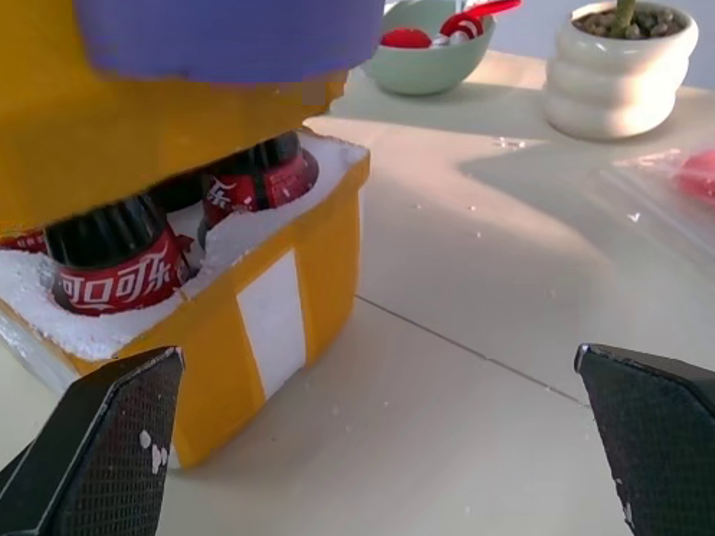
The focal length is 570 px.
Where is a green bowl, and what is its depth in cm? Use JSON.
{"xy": [433, 55], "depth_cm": 49.1}
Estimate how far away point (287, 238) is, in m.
0.24
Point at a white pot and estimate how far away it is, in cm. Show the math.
Position in the image: (619, 62)
Endpoints: (552, 59), (681, 82)
Size in the image = sqrt((681 - 552)^2 + (82 - 59)^2) = 131 px
Real size ≈ 9.4 cm
Distance = focal length * real size / size in the image = 570 * 9.4 / 131 = 40.9 cm
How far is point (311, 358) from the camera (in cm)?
30.8
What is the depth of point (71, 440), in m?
0.07
